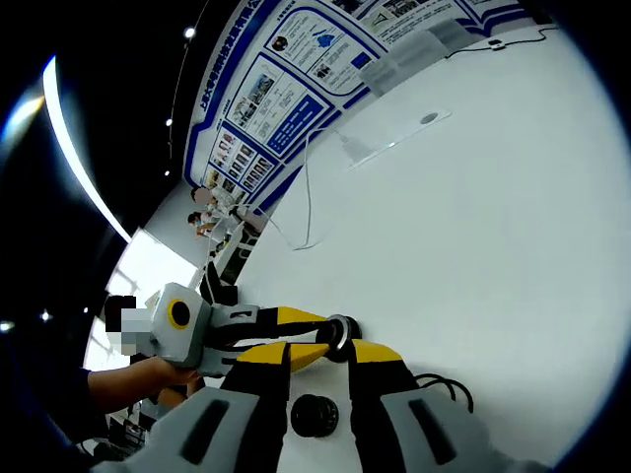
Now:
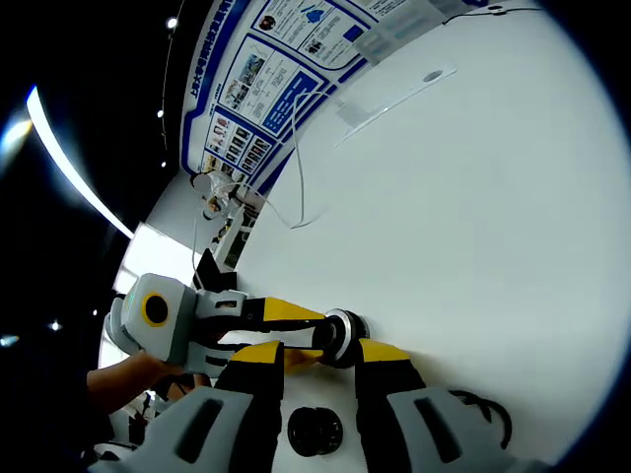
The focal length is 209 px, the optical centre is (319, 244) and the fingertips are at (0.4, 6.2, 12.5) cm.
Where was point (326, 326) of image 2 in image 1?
[328, 327]
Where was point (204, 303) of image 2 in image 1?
[218, 314]
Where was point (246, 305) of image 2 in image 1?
[260, 314]
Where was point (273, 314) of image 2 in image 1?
[285, 319]
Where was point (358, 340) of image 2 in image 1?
[352, 341]
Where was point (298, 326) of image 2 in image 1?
[304, 330]
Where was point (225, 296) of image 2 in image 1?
[239, 308]
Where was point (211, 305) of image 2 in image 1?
[225, 316]
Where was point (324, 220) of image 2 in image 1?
[328, 241]
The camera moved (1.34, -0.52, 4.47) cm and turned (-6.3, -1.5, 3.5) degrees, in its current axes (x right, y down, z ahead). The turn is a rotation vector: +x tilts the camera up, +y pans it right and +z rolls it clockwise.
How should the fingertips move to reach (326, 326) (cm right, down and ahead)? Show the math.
Match in image 1: (328, 327)
Lens distortion: small
Corrected for the turn = (328, 327) rotated by (6.3, 1.5, -3.5) degrees = (337, 301)
Shift in y = 301 - 326 = -25 px
Pixels from centre = 301 - 244 = 57 px
Depth = (focal length * move down - pixels from centre * move ahead) / shift = (209 * (-0.52) - 57 * 4.47) / (-25) = (-108.68 - 254.79) / (-25) = -363.47 / (-25) = 14.5 cm
Right of the camera ≈ 0.5 cm
Down from the camera ≈ 6.1 cm
From the fingertips = (right, down, depth) - fingertips = (0.5, 6.1, 14.5) - (0.4, 6.2, 12.5) = (0.1, -0.1, 2.0) cm
Between the fingers? no
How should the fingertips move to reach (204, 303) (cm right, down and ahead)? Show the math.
Match in image 1: (218, 314)
Lens distortion: too large to triangulate
Depth ≈ 16.5 cm
Right of the camera ≈ -10.5 cm
Down from the camera ≈ 5.4 cm
From the fingertips = (right, down, depth) - fingertips = (-10.5, 5.4, 16.5) - (0.4, 6.2, 12.5) = (-10.9, -0.8, 4.0) cm
Between the fingers? no
